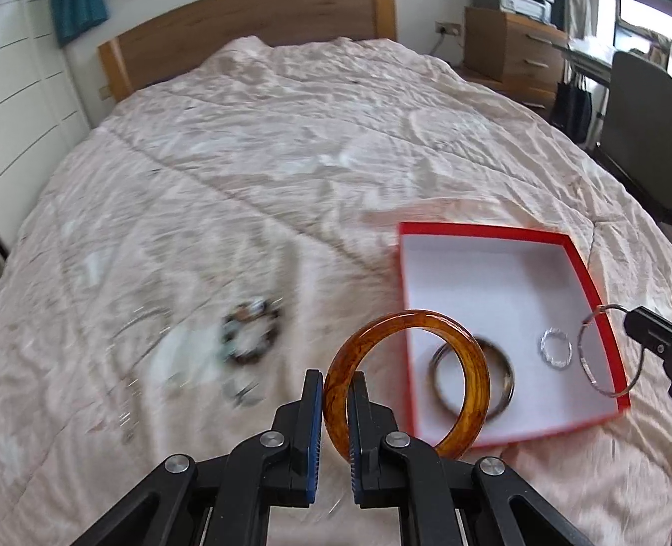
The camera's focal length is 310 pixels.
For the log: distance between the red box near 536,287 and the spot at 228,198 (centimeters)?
40.5 cm
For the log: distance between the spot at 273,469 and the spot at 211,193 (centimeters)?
43.4 cm
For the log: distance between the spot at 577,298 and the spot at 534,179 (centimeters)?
23.4 cm
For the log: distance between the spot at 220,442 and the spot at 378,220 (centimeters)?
27.4 cm
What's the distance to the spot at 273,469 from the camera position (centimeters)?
6.6 cm
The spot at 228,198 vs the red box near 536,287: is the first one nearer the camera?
no
